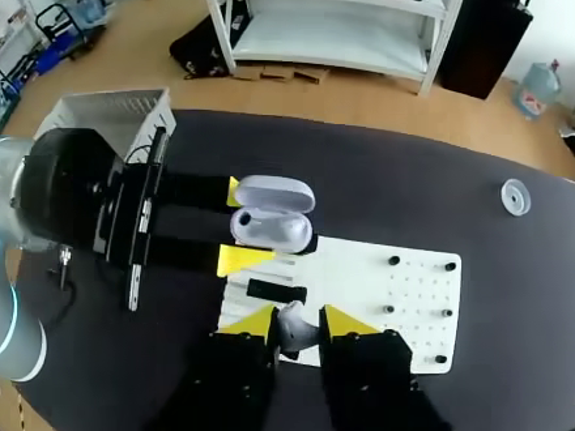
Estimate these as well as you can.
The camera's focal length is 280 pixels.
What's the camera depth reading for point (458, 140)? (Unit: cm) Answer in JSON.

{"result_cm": 123.0}

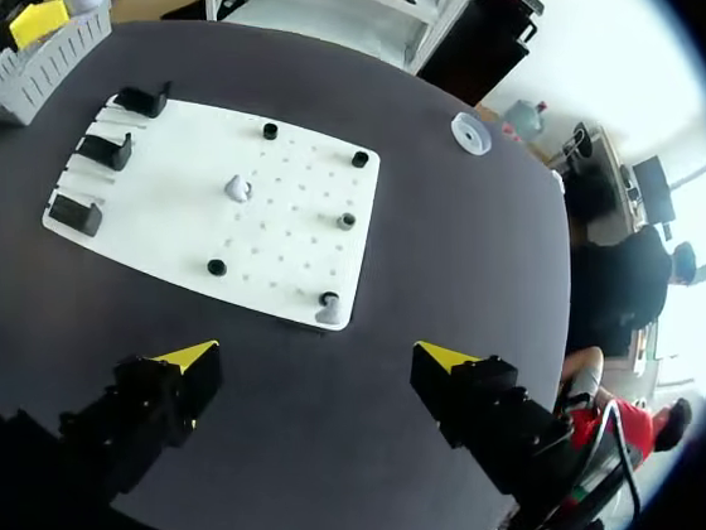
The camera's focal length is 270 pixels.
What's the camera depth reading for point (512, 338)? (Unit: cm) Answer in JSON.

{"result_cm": 26.1}

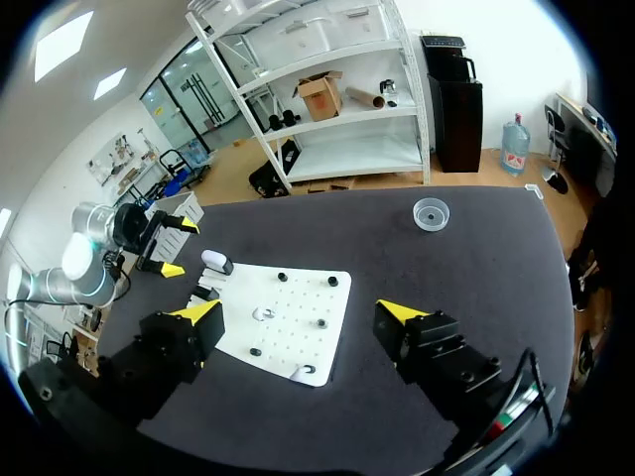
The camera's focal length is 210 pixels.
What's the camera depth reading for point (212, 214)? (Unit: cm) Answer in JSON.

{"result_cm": 56.5}

